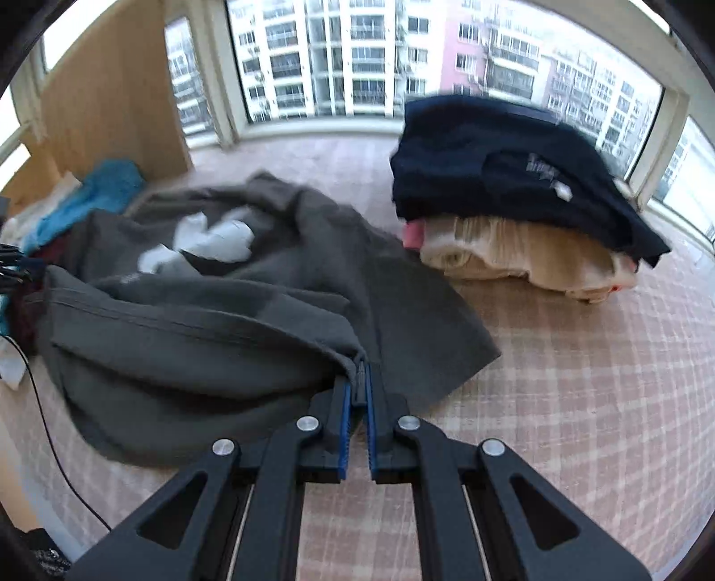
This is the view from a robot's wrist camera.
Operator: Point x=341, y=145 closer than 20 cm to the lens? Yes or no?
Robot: No.
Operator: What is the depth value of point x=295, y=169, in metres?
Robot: 0.345 m.
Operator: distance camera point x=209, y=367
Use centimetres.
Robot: 12.5 cm.
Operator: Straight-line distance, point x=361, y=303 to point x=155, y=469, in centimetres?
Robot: 20.4 cm.
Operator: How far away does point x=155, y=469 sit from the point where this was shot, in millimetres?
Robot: 133 mm.
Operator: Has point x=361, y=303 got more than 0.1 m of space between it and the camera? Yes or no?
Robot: Yes.
